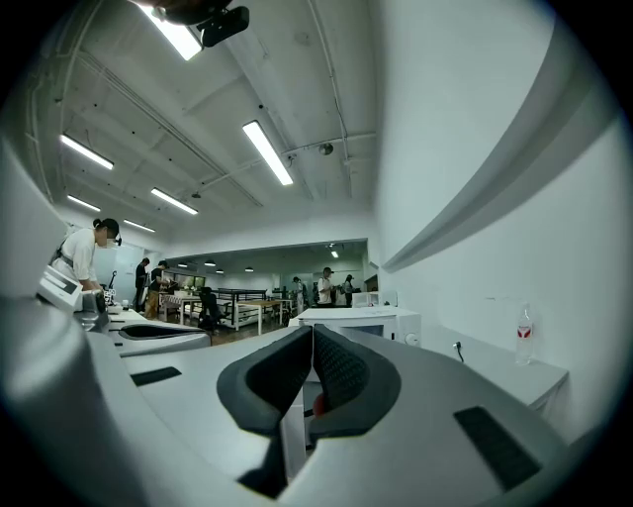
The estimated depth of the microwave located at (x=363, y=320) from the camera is 0.48 m.
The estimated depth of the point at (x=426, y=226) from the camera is 0.89 m.
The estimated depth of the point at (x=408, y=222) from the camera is 1.19 m.
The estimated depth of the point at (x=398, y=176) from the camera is 1.28 m.
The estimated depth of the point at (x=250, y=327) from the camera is 3.52 m.
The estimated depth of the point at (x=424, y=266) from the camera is 1.24 m.
